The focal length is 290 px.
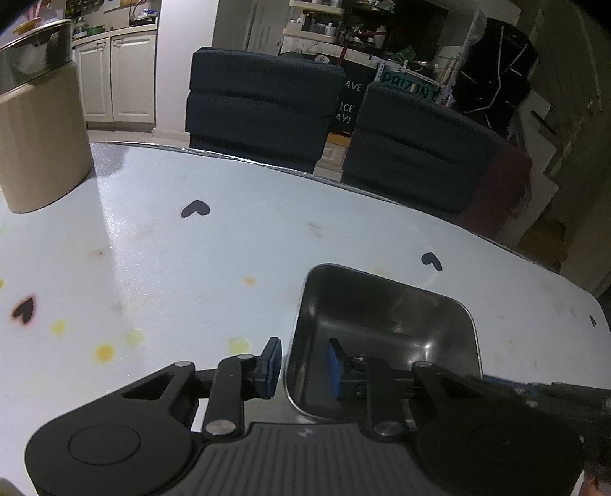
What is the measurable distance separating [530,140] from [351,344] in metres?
2.047

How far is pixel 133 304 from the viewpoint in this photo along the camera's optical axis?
0.622 ft

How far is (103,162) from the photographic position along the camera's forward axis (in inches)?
11.51

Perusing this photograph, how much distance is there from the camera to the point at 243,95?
1.868ft

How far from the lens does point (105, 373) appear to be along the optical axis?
0.499ft

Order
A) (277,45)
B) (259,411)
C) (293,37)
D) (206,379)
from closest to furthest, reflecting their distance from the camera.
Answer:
(206,379) → (259,411) → (293,37) → (277,45)

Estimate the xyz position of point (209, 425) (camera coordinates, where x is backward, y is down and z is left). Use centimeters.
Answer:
(-6.0, 3.6, 2.3)

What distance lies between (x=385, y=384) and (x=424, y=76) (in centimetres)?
181.2

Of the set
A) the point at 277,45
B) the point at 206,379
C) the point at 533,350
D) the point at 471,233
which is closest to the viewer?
the point at 206,379

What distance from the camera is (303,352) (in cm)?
19.5

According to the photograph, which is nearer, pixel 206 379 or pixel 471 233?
pixel 206 379

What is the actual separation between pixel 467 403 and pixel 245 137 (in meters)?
0.738

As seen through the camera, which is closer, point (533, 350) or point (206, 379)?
point (206, 379)

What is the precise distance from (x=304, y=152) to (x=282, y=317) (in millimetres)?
565

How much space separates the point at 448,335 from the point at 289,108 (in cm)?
60.1

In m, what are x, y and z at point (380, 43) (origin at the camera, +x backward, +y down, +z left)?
(-1.266, -1.459, -0.470)

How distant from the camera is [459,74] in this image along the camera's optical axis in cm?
112.2

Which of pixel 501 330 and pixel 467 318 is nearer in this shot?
pixel 467 318

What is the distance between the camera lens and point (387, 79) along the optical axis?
131.7 cm

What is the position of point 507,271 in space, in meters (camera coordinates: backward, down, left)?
(-0.327, -0.010, -0.284)

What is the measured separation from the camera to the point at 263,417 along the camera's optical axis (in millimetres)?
162

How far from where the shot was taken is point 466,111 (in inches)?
50.01

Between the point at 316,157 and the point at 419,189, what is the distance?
0.279 meters
